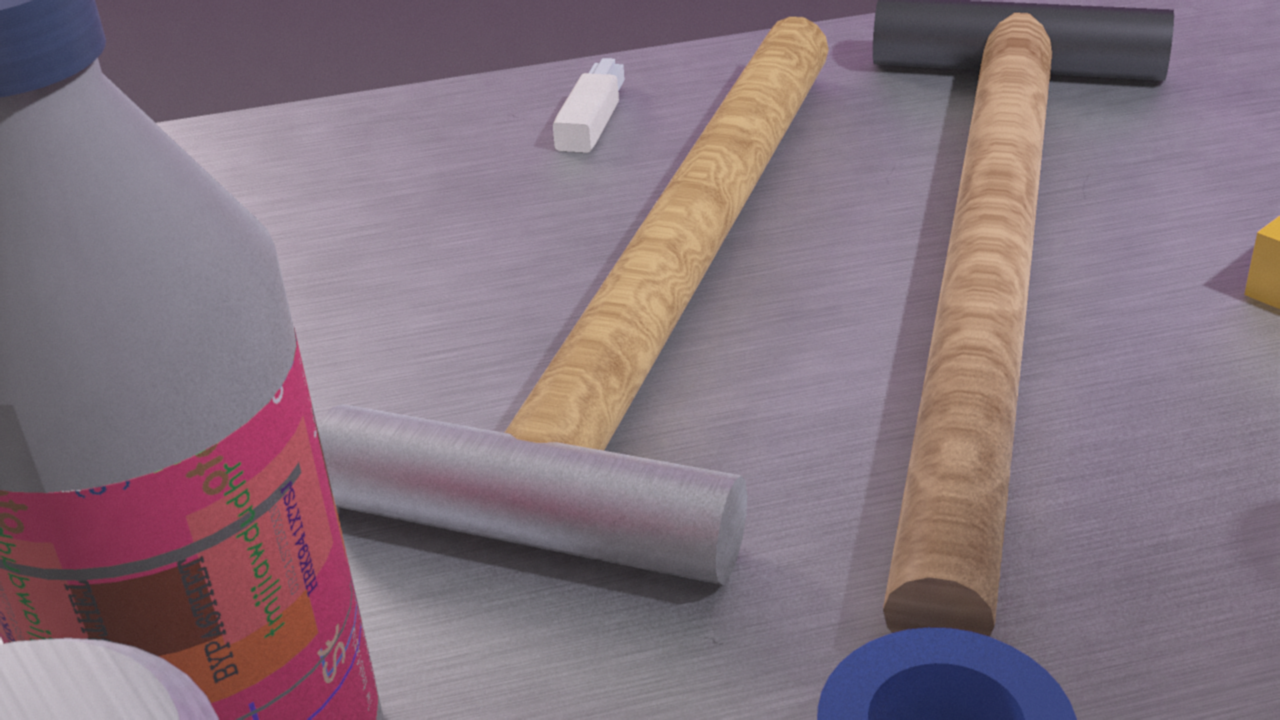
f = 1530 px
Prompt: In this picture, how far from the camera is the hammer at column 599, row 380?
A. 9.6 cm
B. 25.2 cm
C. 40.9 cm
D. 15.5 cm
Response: C.

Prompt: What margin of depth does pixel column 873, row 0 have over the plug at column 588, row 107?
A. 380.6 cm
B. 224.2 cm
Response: B.

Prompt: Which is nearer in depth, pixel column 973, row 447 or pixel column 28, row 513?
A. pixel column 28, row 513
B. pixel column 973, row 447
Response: A.

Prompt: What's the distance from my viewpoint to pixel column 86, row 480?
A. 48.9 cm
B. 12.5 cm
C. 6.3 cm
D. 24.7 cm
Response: D.

